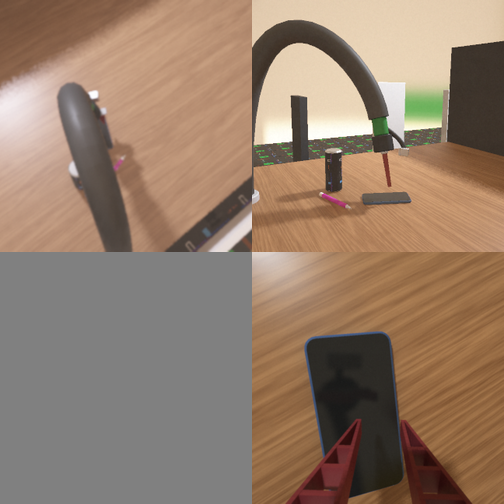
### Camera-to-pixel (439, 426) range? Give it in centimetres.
15.2 cm.

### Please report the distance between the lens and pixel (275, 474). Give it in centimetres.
12.4 cm.

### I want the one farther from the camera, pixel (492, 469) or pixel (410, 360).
Pixel (492, 469).

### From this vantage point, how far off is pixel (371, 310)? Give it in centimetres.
12.6 cm.

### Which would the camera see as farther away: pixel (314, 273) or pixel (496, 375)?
Pixel (496, 375).

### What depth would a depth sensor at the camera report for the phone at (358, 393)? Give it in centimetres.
12.3 cm.

